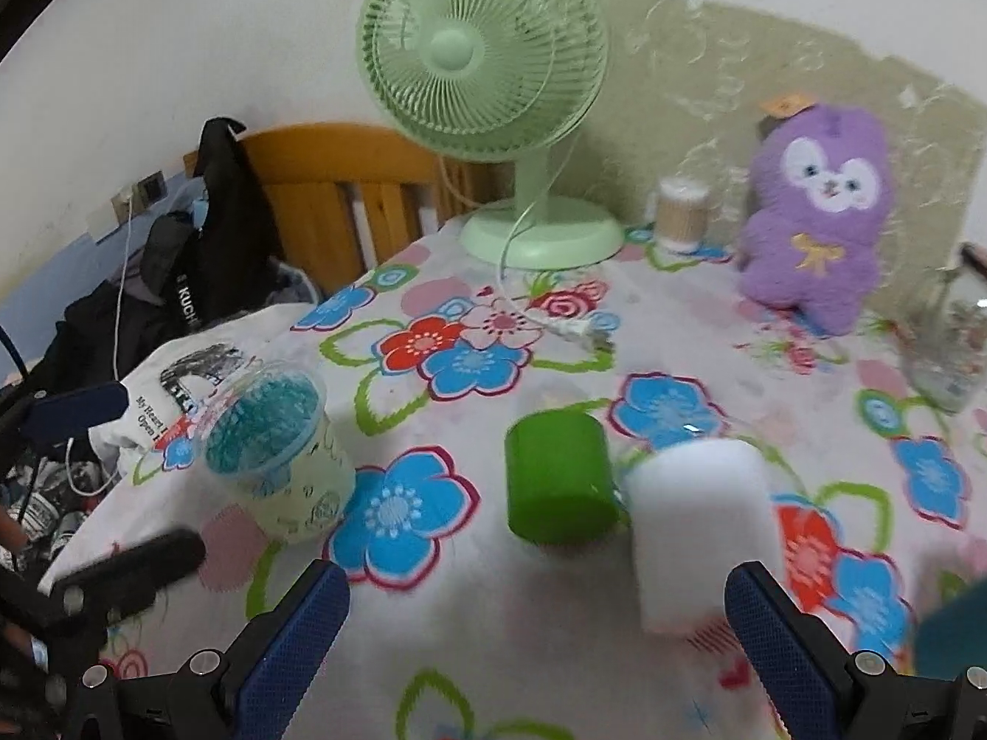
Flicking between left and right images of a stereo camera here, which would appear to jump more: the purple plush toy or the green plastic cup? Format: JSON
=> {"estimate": "the green plastic cup"}
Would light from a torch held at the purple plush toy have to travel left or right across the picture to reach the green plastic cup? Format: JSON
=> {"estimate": "left"}
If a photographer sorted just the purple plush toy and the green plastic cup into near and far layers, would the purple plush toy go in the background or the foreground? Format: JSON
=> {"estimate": "the background"}
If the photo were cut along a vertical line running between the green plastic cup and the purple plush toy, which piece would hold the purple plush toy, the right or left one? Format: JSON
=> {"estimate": "right"}
